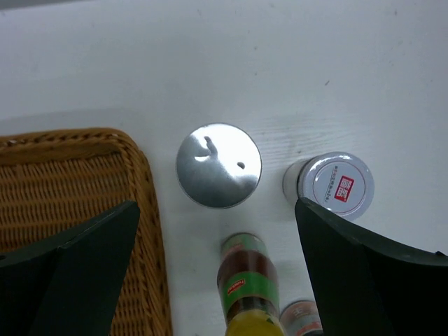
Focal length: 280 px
The real width of the shaker located at (x=218, y=166) is roughly 5.8cm.
Depth comparison of the jar located at (x=337, y=185) and the sauce bottle located at (x=246, y=281): the farther is the jar.
In this photo, of the shaker located at (x=218, y=166) and the basket located at (x=78, y=175), the more distant one is the basket.
